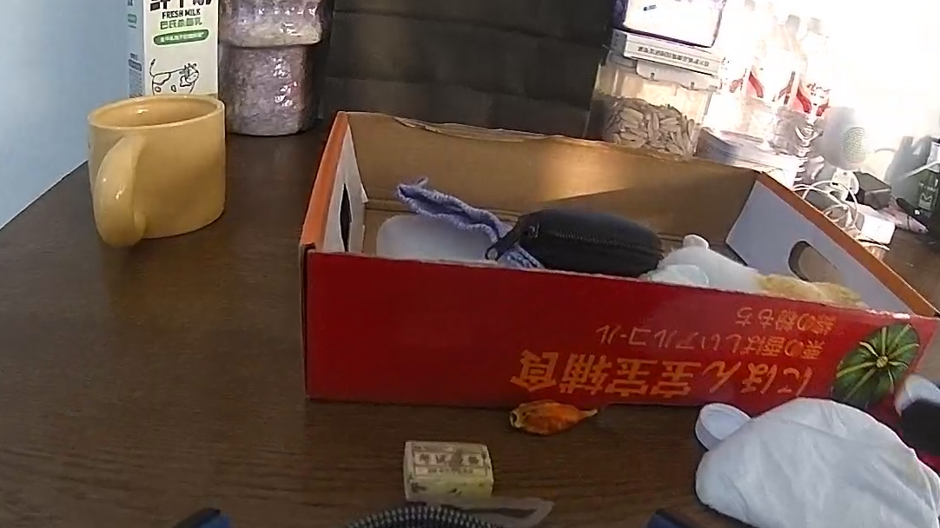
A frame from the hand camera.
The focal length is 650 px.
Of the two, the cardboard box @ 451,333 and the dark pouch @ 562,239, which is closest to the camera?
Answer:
In the comparison between the cardboard box @ 451,333 and the dark pouch @ 562,239, the closer to the camera is the cardboard box.
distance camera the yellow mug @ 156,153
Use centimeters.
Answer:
The yellow mug @ 156,153 sits 35.4 cm from the camera.
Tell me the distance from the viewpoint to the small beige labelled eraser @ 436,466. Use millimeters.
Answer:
In this image, the depth of the small beige labelled eraser @ 436,466 is roughly 233 mm.
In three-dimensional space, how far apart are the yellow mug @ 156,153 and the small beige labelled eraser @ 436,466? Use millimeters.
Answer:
Between the yellow mug @ 156,153 and the small beige labelled eraser @ 436,466, the distance is 265 mm.
